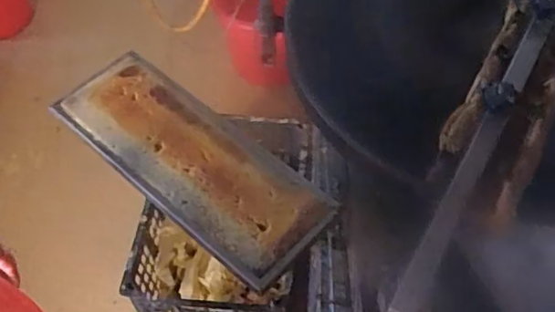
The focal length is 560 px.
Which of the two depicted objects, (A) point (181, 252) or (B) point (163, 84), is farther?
(A) point (181, 252)

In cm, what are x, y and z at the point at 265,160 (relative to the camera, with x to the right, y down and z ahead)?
(-1.7, 0.6, 76.5)

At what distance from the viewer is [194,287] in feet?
4.328

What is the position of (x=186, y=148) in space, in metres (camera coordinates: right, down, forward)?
(-0.126, -0.011, 0.779)

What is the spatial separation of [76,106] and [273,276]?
392mm

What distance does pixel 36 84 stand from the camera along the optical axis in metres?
1.936

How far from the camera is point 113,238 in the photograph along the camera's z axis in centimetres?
158.6

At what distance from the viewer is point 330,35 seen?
124.4 cm

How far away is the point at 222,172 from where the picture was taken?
2.473 feet

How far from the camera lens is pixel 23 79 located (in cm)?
195.0

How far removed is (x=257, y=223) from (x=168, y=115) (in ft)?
0.711

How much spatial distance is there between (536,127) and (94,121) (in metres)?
0.599

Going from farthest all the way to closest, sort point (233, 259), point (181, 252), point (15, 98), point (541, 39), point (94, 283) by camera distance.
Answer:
point (15, 98) → point (94, 283) → point (181, 252) → point (541, 39) → point (233, 259)

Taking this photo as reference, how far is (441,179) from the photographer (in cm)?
68.6

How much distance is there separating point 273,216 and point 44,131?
1.331 meters

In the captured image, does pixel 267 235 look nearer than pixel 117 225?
Yes

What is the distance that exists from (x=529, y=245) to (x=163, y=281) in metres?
0.875

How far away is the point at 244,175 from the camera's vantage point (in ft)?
2.461

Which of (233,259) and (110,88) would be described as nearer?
(233,259)

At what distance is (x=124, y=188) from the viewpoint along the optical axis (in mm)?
1687

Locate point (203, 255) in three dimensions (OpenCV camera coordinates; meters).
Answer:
(-0.177, 0.238, 1.335)

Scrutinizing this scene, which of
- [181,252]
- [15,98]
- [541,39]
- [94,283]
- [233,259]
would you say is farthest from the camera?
[15,98]

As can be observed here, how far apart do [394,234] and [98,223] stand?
1.070 metres
